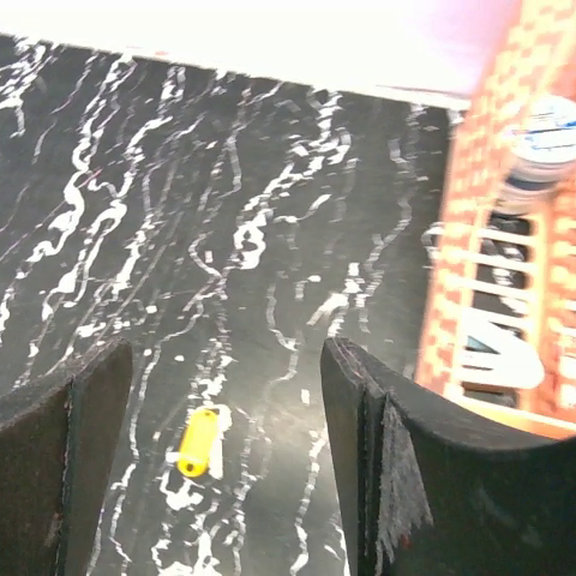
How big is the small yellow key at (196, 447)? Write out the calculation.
True size ~ 4.9 cm
Endpoints: (188, 475), (208, 408)
Apparent size = sqrt((208 - 188)**2 + (475 - 408)**2) = 70 px
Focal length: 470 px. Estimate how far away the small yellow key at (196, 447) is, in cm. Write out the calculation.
Depth = focal length * true size / apparent size = 470 * 4.9 / 70 = 32.9 cm
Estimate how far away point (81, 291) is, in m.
0.400
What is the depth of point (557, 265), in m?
0.347
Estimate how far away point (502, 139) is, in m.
0.282
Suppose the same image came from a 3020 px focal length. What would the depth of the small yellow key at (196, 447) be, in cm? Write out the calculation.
Depth = focal length * true size / apparent size = 3020 * 4.9 / 70 = 211.4 cm
